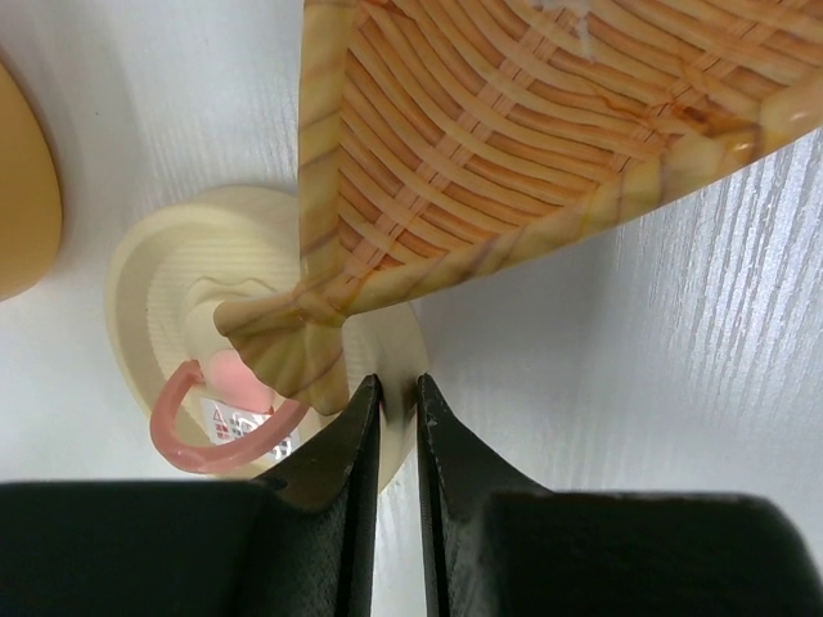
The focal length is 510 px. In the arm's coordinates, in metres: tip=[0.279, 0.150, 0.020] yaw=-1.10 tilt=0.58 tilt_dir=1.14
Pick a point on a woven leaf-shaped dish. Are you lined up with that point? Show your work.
Woven leaf-shaped dish: pixel (481, 134)
Going straight down, the gripper lands at: (398, 381)
Gap right in the picture ≈ 0.024 m
Gap up in the picture ≈ 0.071 m
Picture right, in the arm's axes = (cos(yaw), sin(yaw)) = (cos(-1.10), sin(-1.10)) = (0.454, -0.891)
Picture up, in the arm's axes = (-sin(yaw), cos(yaw)) = (0.891, 0.454)
Move = gap right · picture right + gap up · picture up = 0.024 · (0.454, -0.891) + 0.071 · (0.891, 0.454) = (0.074, 0.011) m
New position = tip + move = (0.279, 0.150) + (0.074, 0.011) = (0.353, 0.161) m
Length of the move = √(0.074² + 0.011²) = 0.075 m
Lined up (within 0.02 m)? 0.075 ≥ 0.02, so no
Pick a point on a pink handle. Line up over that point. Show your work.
Pink handle: pixel (212, 459)
Going straight down, the gripper lands at: (398, 381)
Gap right in the picture ≈ -0.045 m
Gap up in the picture ≈ -0.020 m
Picture right, in the arm's axes = (cos(yaw), sin(yaw)) = (cos(-1.10), sin(-1.10)) = (0.454, -0.891)
Picture up, in the arm's axes = (-sin(yaw), cos(yaw)) = (0.891, 0.454)
Move = gap right · picture right + gap up · picture up = -0.045 · (0.454, -0.891) + (-0.020) · (0.891, 0.454) = (-0.038, 0.031) m
New position = tip + move = (0.279, 0.150) + (-0.038, 0.031) = (0.241, 0.181) m
Length of the move = √((-0.038)² + 0.031²) = 0.049 m
Lined up before the move (within 0.02 m)? 0.049 ≥ 0.02, so no
